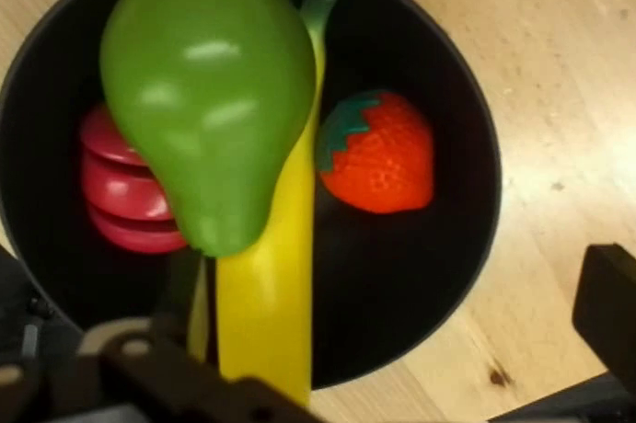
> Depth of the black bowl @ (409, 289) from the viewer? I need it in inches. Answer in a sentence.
The black bowl @ (409, 289) is at a depth of 10.7 in.
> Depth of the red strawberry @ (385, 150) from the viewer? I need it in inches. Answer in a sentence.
The red strawberry @ (385, 150) is at a depth of 9.4 in.
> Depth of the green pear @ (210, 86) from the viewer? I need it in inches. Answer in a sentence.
The green pear @ (210, 86) is at a depth of 7.4 in.
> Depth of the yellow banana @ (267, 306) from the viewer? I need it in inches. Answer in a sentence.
The yellow banana @ (267, 306) is at a depth of 9.9 in.
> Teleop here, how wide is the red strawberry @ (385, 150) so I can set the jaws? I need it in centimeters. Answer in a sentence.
Measured across, the red strawberry @ (385, 150) comes to 4.2 cm.
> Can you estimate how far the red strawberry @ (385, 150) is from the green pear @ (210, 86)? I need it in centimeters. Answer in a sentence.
Between the green pear @ (210, 86) and the red strawberry @ (385, 150), the distance is 7.6 cm.
